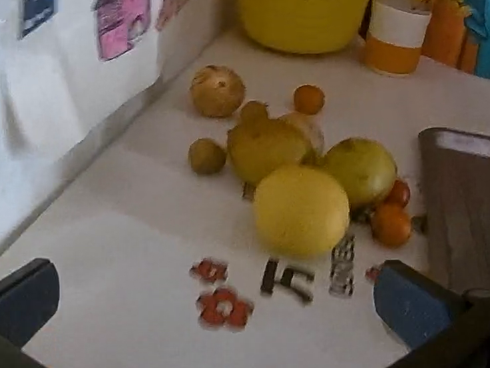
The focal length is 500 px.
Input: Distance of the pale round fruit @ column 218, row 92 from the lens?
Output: 0.451 m
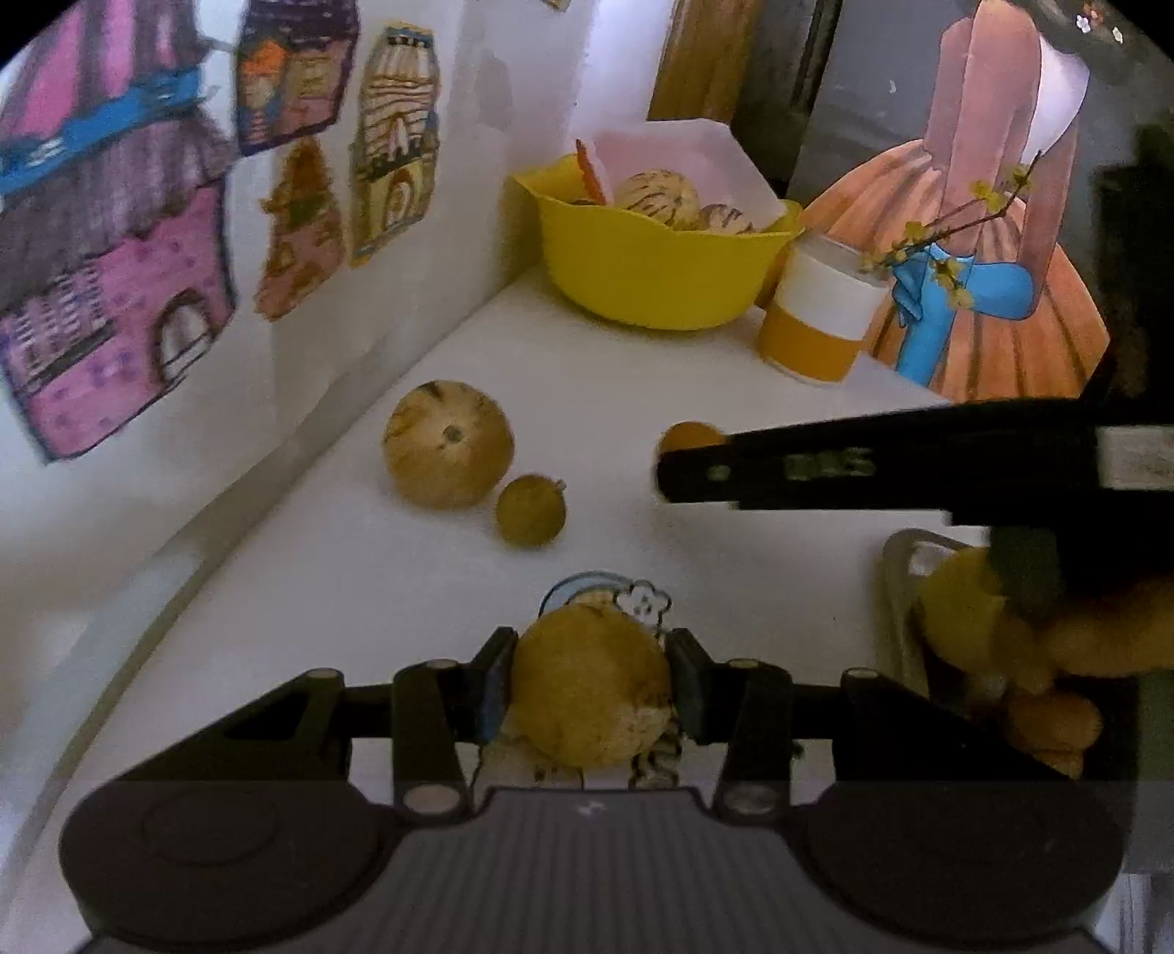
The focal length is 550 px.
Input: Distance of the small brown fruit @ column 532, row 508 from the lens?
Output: 0.199 m
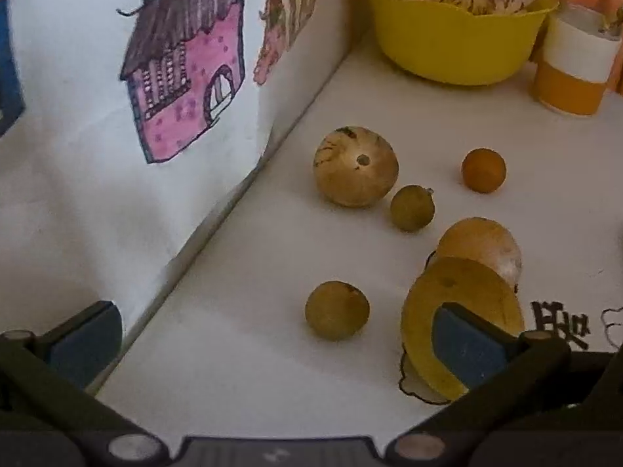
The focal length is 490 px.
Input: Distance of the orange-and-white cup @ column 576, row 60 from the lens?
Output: 0.396 m
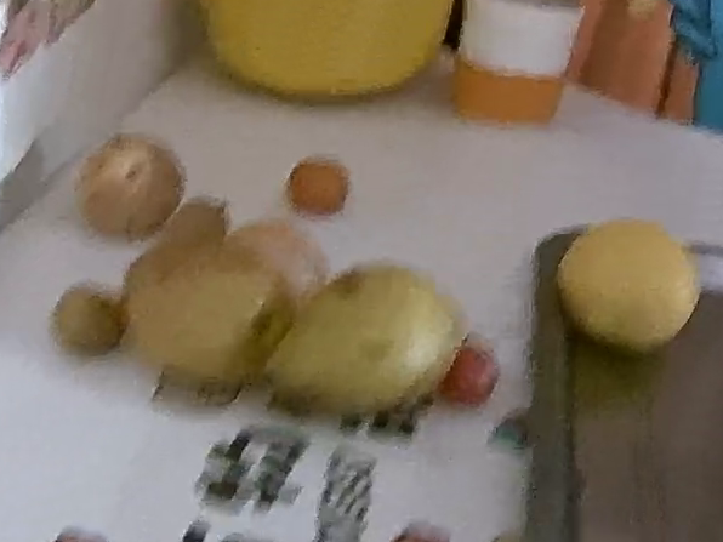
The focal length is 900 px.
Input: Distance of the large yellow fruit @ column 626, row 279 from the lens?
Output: 0.389 m
